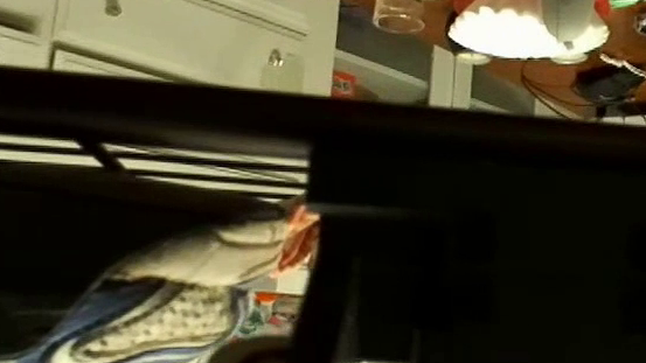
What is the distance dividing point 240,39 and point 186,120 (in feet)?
6.418

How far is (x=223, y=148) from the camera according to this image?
0.181 metres

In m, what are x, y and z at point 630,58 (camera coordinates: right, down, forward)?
(0.373, -0.150, 1.008)

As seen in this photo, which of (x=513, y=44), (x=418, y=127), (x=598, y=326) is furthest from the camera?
(x=513, y=44)

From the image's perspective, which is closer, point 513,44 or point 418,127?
point 418,127

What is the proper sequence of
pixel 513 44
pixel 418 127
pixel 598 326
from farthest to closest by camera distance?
1. pixel 513 44
2. pixel 418 127
3. pixel 598 326

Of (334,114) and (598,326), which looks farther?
(334,114)

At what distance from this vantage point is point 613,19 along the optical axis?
862mm

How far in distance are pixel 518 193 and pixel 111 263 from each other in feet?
0.261

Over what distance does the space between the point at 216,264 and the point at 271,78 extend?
78.18 inches

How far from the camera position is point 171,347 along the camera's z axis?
7.69 inches

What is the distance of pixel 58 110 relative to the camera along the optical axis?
6.99 inches

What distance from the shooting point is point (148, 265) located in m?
0.176

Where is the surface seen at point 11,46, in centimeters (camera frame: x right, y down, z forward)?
(-60.2, -26.4, 175.6)

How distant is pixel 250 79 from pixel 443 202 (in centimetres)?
197.9

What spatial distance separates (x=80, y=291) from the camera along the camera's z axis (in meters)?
0.166

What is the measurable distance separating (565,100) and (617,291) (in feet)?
3.545

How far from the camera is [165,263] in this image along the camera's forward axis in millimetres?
179

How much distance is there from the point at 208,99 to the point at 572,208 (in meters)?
0.077

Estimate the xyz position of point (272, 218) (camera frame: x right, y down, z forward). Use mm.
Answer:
(-12, 10, 220)

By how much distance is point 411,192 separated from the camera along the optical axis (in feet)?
0.539

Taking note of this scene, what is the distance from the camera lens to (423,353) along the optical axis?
0.159m
